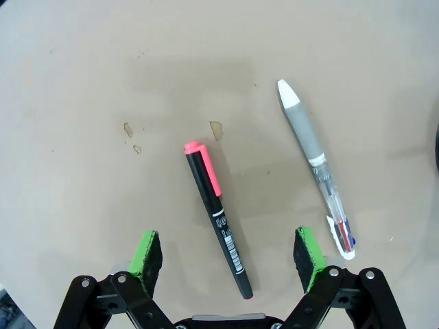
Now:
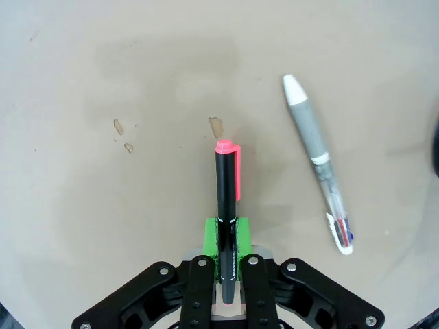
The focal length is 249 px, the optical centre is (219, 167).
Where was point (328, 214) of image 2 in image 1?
[328, 217]
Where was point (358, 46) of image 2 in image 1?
[352, 51]
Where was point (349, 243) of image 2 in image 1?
[351, 248]
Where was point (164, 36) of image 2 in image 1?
[169, 48]
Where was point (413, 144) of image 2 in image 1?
[415, 146]
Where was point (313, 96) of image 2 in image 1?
[309, 100]
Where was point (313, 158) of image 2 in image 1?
[309, 160]
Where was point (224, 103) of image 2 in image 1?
[224, 108]
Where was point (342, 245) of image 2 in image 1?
[344, 250]
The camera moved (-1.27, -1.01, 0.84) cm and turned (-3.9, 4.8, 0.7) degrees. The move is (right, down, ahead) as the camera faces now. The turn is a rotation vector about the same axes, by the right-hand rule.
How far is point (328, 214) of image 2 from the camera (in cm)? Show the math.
In image 1: (328, 217)
Lens distortion: too large to triangulate
Depth by eye ≈ 15.8 cm
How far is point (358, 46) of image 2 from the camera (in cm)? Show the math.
In image 1: (352, 51)
Lens distortion: too large to triangulate
Depth by eye ≈ 12.3 cm
